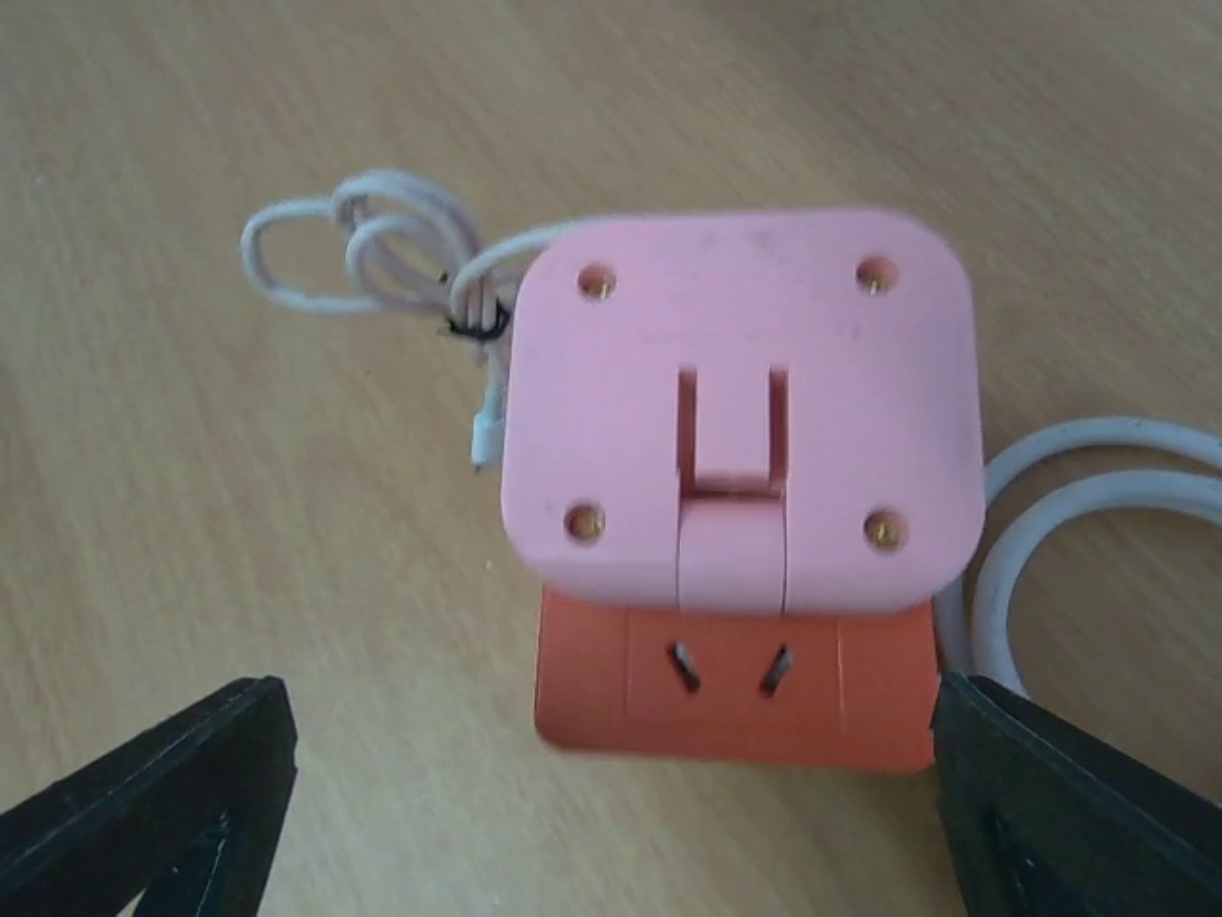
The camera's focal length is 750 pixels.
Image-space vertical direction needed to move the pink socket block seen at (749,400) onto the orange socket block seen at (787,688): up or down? down
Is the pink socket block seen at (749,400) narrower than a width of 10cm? yes
